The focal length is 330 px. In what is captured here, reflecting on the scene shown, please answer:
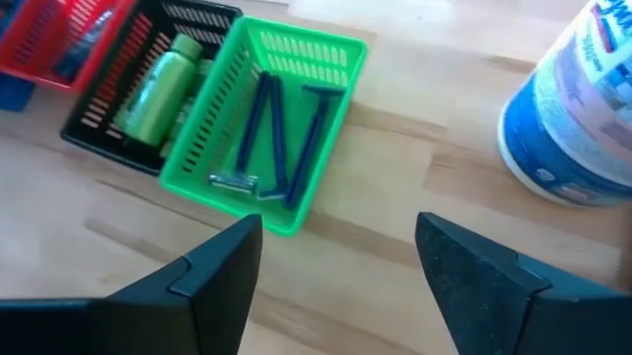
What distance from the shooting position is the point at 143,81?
28.5cm

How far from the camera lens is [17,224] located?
0.329 metres

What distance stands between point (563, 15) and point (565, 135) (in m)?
0.170

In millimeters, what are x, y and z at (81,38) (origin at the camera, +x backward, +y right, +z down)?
(-348, -252, -149)

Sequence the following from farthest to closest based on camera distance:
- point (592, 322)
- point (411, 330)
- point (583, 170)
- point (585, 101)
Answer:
point (411, 330) → point (583, 170) → point (585, 101) → point (592, 322)

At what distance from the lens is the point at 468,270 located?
0.254 feet

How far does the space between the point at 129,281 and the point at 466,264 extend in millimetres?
303

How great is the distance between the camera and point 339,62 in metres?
0.267

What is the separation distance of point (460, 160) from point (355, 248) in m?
0.110

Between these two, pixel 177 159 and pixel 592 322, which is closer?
pixel 592 322

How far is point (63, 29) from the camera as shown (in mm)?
358

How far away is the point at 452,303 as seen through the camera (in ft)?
0.280

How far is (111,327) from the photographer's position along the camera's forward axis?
3.9cm

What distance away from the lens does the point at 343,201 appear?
0.898 ft

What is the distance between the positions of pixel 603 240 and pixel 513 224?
5.9 cm

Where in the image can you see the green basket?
[296, 214]

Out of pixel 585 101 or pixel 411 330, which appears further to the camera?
pixel 411 330

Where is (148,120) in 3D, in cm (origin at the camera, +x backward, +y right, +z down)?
(-27.4, -14.0, -4.8)
